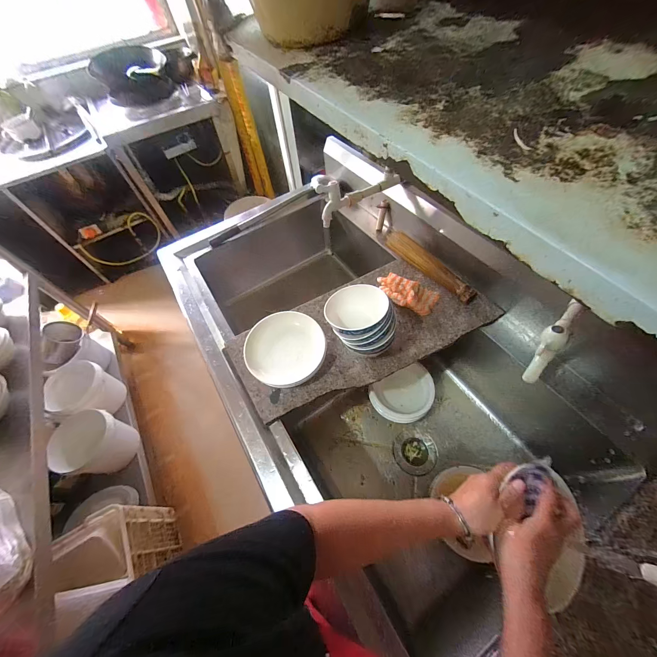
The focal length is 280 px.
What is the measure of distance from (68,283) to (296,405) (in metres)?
1.841

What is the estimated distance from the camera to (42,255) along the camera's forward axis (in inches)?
59.67

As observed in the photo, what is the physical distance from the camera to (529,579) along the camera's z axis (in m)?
0.311

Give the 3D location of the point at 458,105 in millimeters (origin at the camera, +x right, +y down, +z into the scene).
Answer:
(125, -214, 268)

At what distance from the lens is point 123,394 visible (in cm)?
118.8

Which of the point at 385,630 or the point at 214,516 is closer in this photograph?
the point at 385,630

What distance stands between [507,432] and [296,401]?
0.544m

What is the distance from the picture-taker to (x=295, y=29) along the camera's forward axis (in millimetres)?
373

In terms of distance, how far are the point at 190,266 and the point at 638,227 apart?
91.5cm

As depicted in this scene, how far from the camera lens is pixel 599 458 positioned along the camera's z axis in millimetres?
501

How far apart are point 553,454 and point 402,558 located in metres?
0.403

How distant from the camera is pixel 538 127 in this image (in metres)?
0.236

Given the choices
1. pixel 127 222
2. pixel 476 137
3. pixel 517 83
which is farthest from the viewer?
pixel 127 222

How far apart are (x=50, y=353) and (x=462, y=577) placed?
5.209 ft

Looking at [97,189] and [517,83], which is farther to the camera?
[97,189]

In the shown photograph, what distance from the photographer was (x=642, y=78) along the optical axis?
245 millimetres

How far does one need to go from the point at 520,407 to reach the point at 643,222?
0.583 meters

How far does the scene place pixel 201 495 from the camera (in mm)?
1113

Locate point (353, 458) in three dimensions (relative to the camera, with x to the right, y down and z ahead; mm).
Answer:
(65, 342, 735)

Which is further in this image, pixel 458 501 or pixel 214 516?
pixel 214 516

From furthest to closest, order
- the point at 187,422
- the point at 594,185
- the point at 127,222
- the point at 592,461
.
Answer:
the point at 127,222 > the point at 187,422 > the point at 592,461 > the point at 594,185

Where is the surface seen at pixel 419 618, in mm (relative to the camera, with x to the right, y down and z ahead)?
(187, 598, 576)

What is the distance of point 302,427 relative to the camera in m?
0.768
